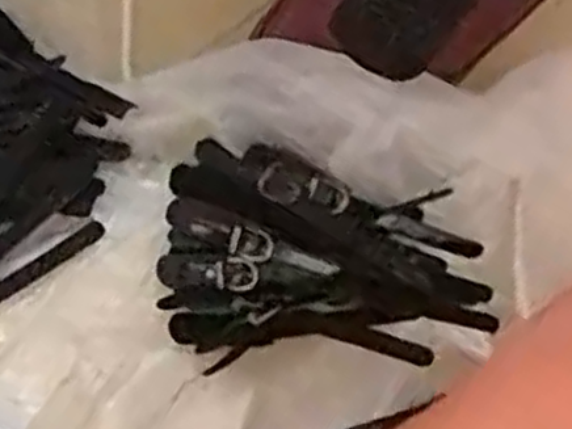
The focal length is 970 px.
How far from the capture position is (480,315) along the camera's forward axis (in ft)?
1.692

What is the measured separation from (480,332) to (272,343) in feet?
0.360

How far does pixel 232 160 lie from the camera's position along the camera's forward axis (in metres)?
0.485

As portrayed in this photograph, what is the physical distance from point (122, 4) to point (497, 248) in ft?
0.812

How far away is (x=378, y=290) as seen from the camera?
50.2 cm

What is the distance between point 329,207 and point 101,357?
145 mm

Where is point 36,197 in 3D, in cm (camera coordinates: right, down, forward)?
(-13.2, -0.9, 50.1)

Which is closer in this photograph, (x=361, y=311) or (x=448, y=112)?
(x=448, y=112)

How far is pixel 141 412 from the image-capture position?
1.652 feet

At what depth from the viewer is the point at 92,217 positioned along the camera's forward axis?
1.672 feet

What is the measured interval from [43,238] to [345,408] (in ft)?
0.593

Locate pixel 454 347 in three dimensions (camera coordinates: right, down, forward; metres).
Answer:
(0.088, 0.069, 0.518)

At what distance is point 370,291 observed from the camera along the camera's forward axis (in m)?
0.502

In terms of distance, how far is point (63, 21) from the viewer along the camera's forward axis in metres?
0.531

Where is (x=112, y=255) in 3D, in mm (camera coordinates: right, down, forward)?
(-93, 22, 513)

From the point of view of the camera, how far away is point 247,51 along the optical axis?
17.71 inches

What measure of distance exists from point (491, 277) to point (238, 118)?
6.17 inches

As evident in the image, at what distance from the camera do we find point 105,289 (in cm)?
51.3

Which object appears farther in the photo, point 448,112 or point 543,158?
point 543,158

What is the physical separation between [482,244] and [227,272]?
0.136 metres
